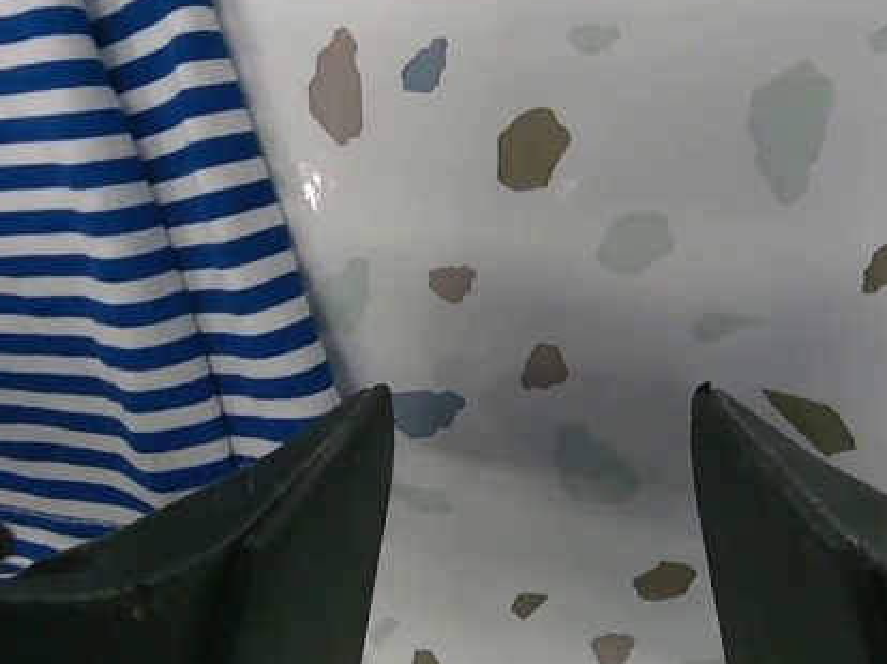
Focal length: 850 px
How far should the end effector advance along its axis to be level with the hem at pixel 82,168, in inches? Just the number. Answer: 1.8
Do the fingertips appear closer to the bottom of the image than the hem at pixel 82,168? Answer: yes
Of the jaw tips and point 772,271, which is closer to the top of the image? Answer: point 772,271
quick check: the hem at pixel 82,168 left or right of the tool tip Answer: left
